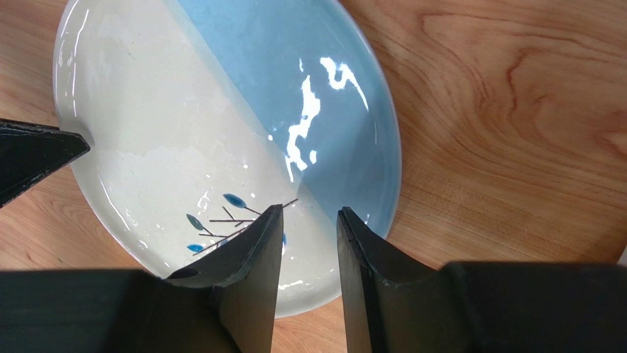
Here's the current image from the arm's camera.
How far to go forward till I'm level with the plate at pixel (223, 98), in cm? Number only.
5
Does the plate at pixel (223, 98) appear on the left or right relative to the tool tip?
left
